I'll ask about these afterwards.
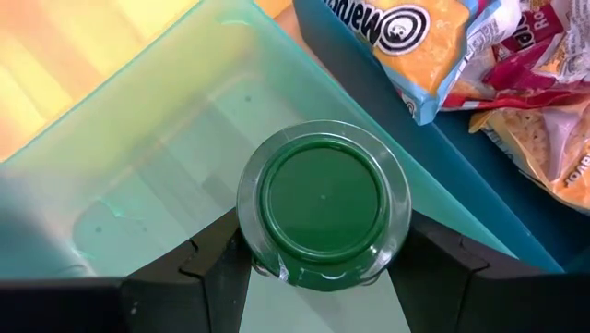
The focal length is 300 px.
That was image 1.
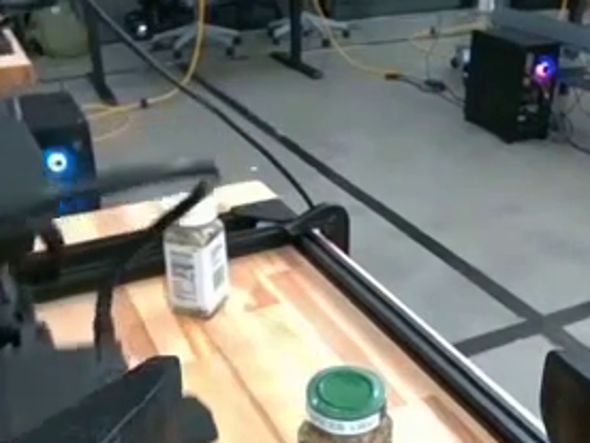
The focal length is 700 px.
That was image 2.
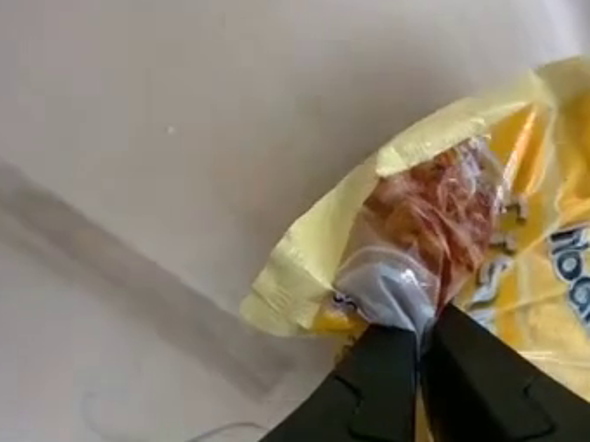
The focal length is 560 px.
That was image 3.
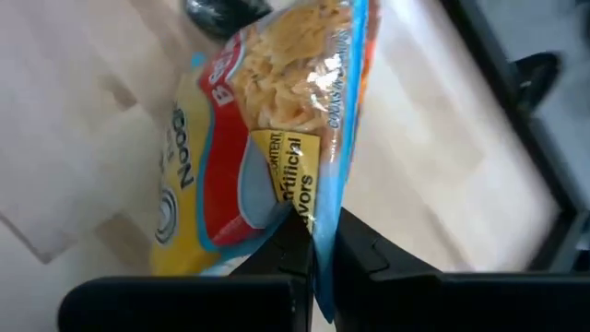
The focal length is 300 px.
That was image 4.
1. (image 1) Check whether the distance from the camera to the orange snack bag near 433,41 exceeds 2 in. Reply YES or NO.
YES
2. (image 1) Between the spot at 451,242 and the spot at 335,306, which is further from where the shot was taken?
The spot at 335,306
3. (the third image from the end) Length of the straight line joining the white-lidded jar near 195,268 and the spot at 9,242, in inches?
13.7 in
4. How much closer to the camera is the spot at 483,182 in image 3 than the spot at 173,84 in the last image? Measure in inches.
3.1 in
